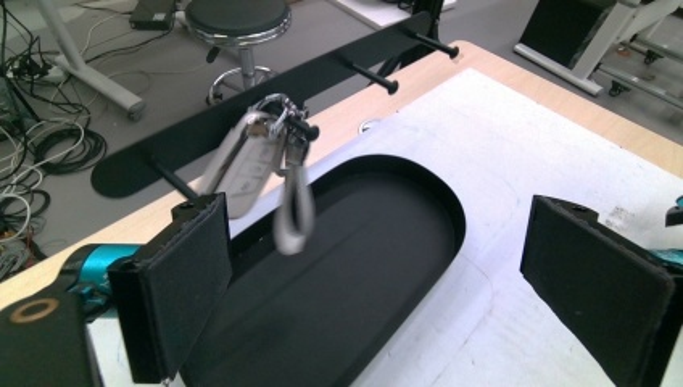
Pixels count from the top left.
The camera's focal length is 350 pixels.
The point at [313, 23] lies at roughly 2.031 metres from the camera.
The direct distance between the point at [263, 147] and the peg rack seen at [244, 113] works out to 0.020 metres.
Looking at the point at [437, 241] and the peg rack seen at [244, 113], the camera sits closer to the peg rack seen at [244, 113].
